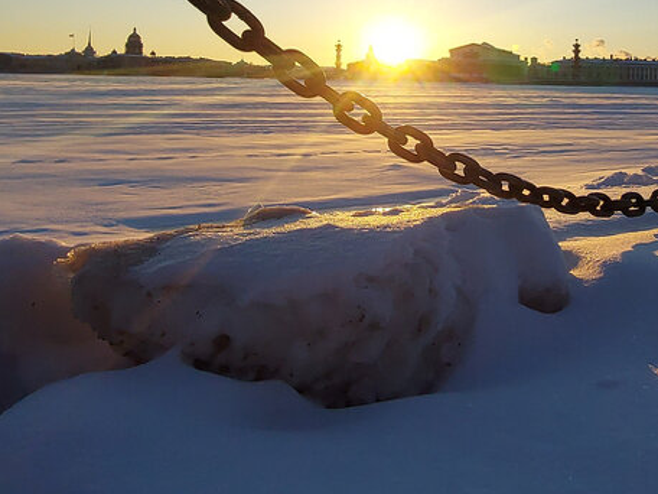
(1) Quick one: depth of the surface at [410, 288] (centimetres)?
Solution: 107.6 cm
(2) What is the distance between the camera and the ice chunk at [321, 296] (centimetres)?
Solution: 100.9 cm
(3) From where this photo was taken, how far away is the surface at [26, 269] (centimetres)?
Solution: 119.6 cm
